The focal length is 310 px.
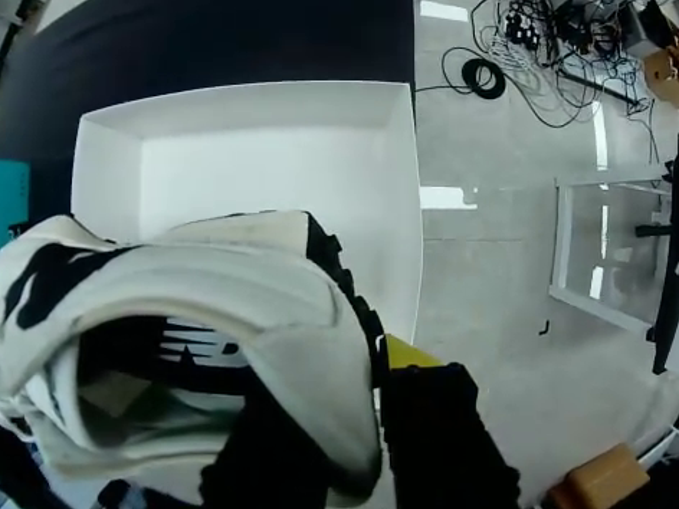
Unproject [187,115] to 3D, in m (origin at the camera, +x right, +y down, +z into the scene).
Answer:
(-0.181, -0.156, 0.294)

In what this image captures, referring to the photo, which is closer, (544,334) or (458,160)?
(458,160)

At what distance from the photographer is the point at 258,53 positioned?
0.349m

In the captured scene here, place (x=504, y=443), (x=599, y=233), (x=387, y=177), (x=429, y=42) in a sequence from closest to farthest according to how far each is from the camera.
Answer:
(x=387, y=177), (x=429, y=42), (x=599, y=233), (x=504, y=443)

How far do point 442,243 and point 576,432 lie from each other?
1788 mm

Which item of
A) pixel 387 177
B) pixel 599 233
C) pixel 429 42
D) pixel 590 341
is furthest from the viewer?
pixel 590 341

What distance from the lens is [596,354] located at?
1236 mm

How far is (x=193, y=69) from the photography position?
35.3cm

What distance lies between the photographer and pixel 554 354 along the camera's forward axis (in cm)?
122.9

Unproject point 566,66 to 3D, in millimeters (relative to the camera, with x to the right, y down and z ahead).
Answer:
(1056, -860, 911)

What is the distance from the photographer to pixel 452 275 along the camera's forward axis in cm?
117.2

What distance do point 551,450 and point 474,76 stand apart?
91.57 inches

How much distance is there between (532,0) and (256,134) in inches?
65.75

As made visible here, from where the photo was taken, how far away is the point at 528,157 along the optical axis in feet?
3.549

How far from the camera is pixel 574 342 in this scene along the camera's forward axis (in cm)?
122.0

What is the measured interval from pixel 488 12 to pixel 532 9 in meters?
0.296

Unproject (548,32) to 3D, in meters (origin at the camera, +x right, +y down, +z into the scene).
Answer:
(1.022, -1.077, 0.912)

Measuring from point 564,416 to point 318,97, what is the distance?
211.9 centimetres

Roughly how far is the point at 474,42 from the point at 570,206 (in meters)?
0.862

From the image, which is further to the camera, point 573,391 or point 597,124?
point 573,391

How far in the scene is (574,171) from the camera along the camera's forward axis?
1079 mm

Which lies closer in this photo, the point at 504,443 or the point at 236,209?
the point at 236,209

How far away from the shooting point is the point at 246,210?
0.384m
